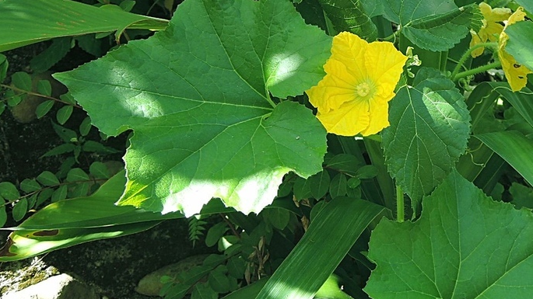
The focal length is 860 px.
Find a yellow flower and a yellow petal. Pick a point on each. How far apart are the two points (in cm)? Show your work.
Yellow flower: at (357, 85), depth ~ 76.4 cm
Yellow petal: at (510, 61), depth ~ 79.6 cm
Difference in the image plane ~ 14.3 cm
Depth difference = 79.6 - 76.4 = 3.2 cm
Distance = sqrt(difference in the image plane**2 + depth difference**2) = sqrt(14.3**2 + 3.2**2) = 14.7 cm
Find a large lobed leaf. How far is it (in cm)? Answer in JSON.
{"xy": [212, 102], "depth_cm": 75.3}
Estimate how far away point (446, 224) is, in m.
0.77
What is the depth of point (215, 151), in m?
0.72
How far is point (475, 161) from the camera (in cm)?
93.7
